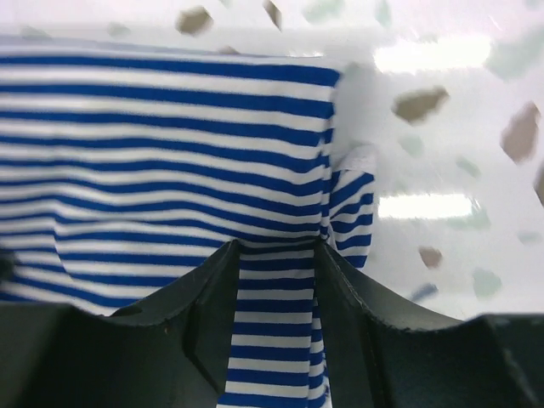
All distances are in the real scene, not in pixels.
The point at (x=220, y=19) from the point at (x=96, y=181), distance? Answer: It's about 8.5 cm.
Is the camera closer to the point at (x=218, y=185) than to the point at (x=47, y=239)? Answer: Yep
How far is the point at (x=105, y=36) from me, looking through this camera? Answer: That's 13.6 cm.
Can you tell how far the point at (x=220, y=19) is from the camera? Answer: 12.7 cm from the camera.
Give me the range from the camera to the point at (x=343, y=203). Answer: Maybe 13.5 cm.
